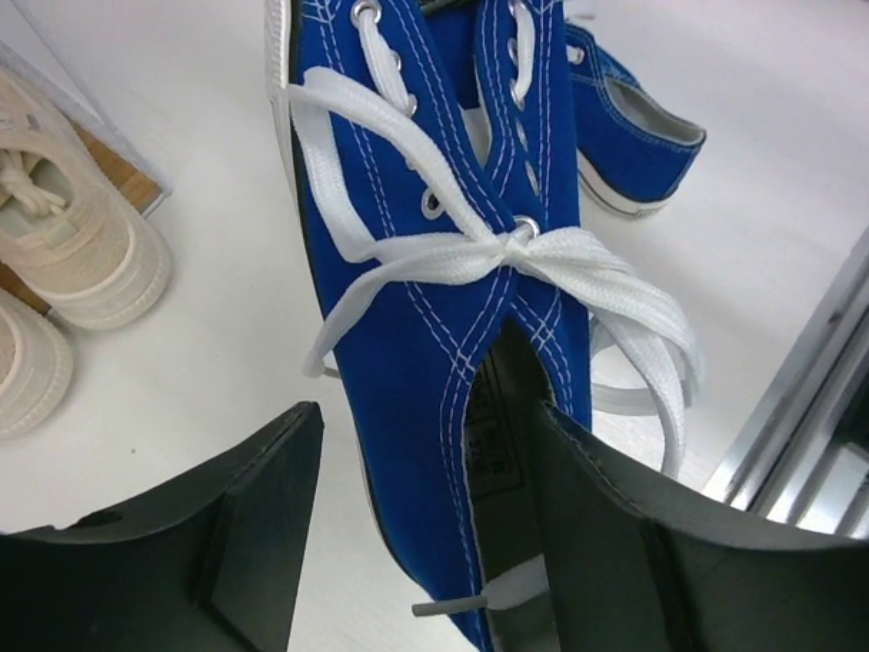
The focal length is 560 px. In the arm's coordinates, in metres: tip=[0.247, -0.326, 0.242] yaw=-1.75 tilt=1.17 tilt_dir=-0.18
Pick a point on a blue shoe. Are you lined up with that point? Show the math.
Blue shoe: at (458, 270)
Where the gripper would land if lowered straight down: (422, 415)
Gap right in the picture ≈ 0.009 m
Gap up in the picture ≈ 0.030 m
Picture right, in the arm's axes = (cos(yaw), sin(yaw)) = (cos(-1.75), sin(-1.75)) = (-0.178, -0.984)
Picture up, in the arm's axes = (-sin(yaw), cos(yaw)) = (0.984, -0.178)
Move = gap right × picture right + gap up × picture up = 0.009 × (-0.178, -0.984) + 0.030 × (0.984, -0.178) = (0.028, -0.014) m
Goal = tip + move = (0.247, -0.326) + (0.028, -0.014) = (0.275, -0.340) m
Length of the move = √(0.028² + (-0.014)²) = 0.031 m
Lined up (within 0.02 m)? 0.031 ≥ 0.02, so no
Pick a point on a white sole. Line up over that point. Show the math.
White sole: at (598, 189)
Where the gripper would land if lowered straight down: (422, 415)
Gap right in the picture ≈ 0.127 m
Gap up in the picture ≈ 0.202 m
Picture right, in the arm's axes = (cos(yaw), sin(yaw)) = (cos(-1.75), sin(-1.75)) = (-0.178, -0.984)
Picture up, in the arm's axes = (-sin(yaw), cos(yaw)) = (0.984, -0.178)
Move = gap right × picture right + gap up × picture up = 0.127 × (-0.178, -0.984) + 0.202 × (0.984, -0.178) = (0.176, -0.161) m
Goal = tip + move = (0.247, -0.326) + (0.176, -0.161) = (0.423, -0.487) m
Length of the move = √(0.176² + (-0.161)²) = 0.239 m
Lined up already (within 0.02 m)? 0.239 ≥ 0.02, so no
